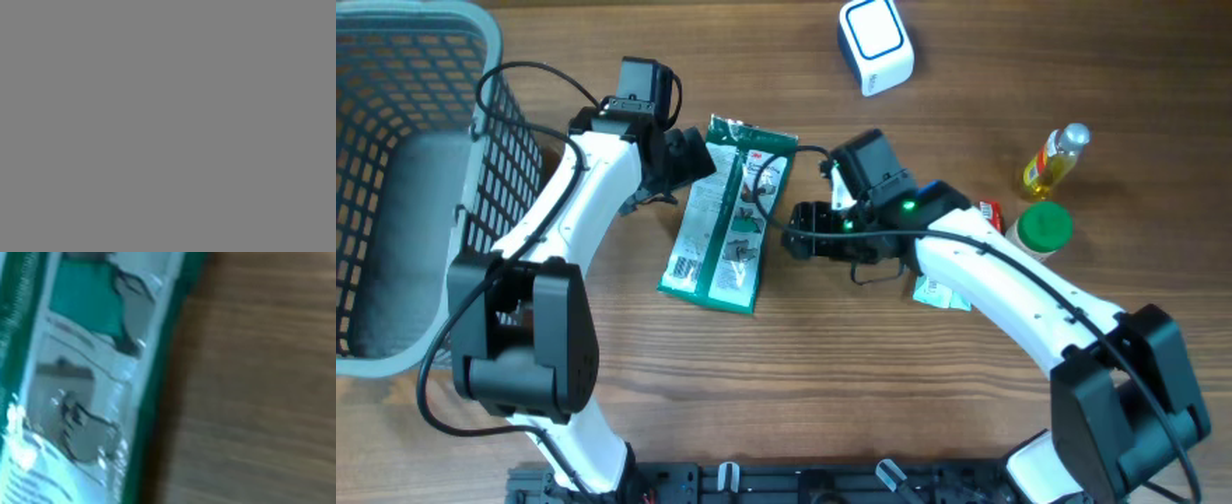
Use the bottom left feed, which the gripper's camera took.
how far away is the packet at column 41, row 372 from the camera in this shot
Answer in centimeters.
It's about 20.8 cm away.

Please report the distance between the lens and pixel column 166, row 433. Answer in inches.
I'd say 7.6 in.

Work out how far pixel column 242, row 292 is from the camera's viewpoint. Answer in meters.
It's about 0.175 m away.

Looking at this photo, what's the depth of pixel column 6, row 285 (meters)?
It's 0.211 m away.

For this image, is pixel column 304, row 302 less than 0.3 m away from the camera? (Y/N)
Y

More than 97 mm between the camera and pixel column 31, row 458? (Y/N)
Y

